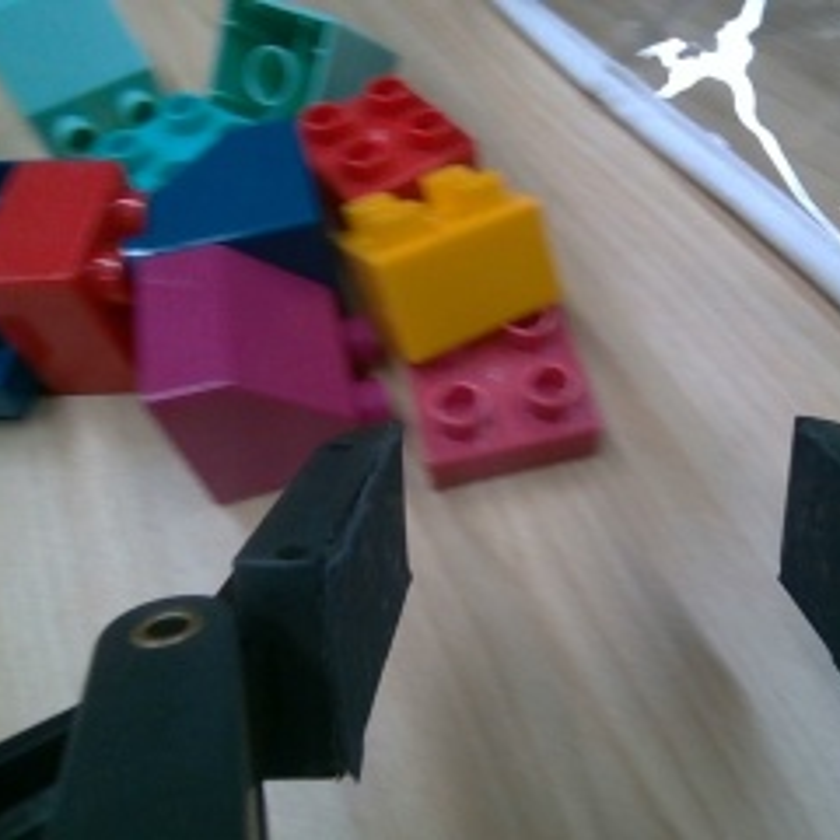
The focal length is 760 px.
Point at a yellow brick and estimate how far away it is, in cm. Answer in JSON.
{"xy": [449, 253], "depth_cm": 13.1}
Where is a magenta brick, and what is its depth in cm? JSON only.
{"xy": [253, 358], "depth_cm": 12.4}
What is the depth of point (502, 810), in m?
0.108
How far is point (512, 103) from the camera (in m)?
0.201
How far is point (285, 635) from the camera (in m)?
0.066
